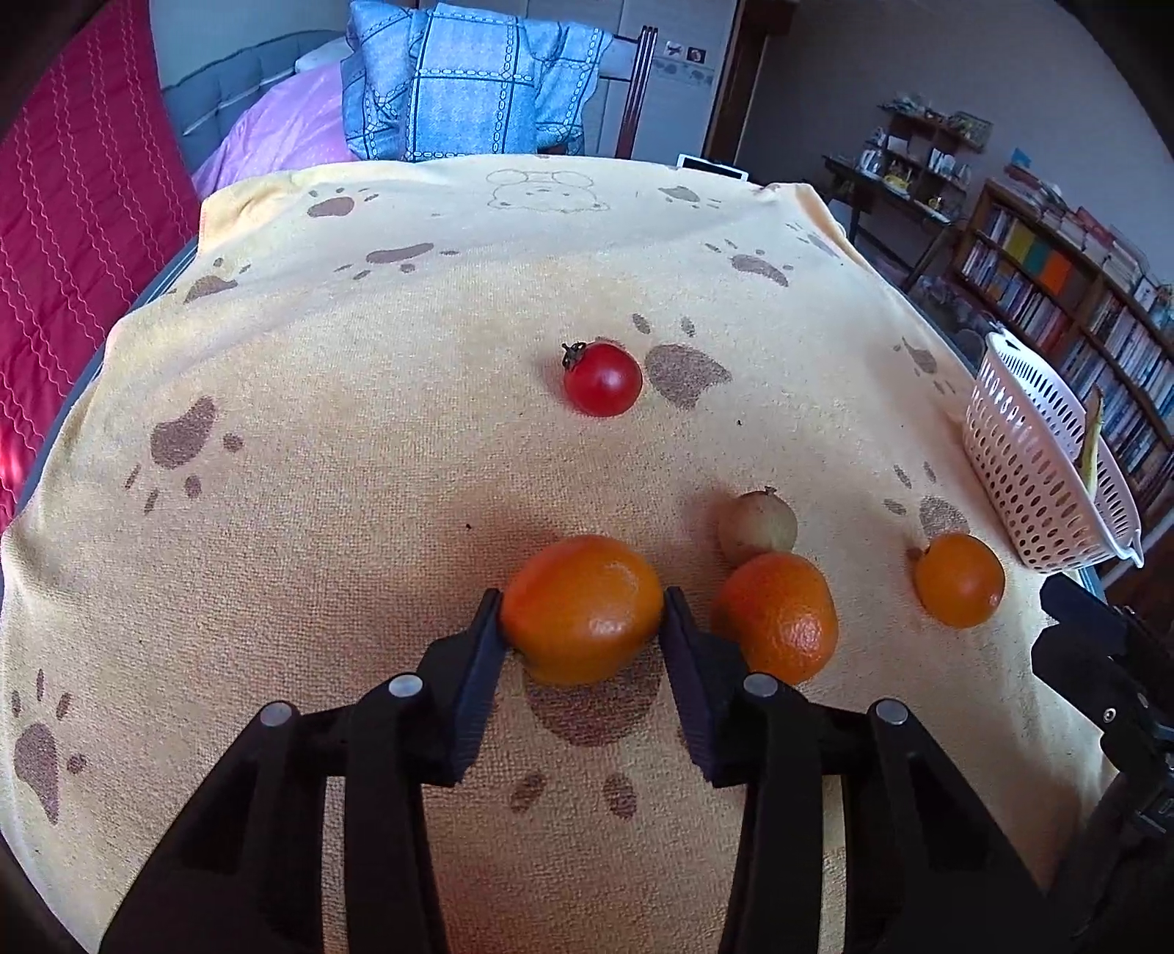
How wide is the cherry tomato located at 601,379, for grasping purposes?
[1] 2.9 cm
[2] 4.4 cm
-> 1
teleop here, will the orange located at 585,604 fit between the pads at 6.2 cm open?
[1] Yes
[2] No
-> 1
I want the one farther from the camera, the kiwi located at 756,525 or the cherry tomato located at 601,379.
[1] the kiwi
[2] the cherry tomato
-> 2
